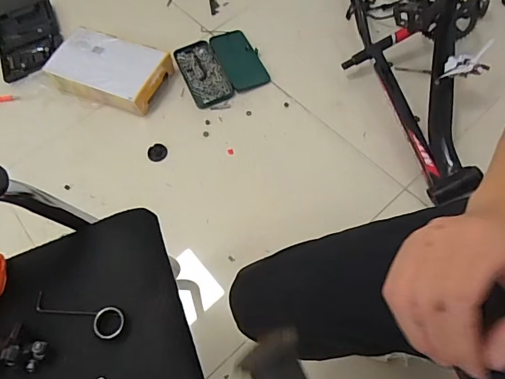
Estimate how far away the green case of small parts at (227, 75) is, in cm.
125.0
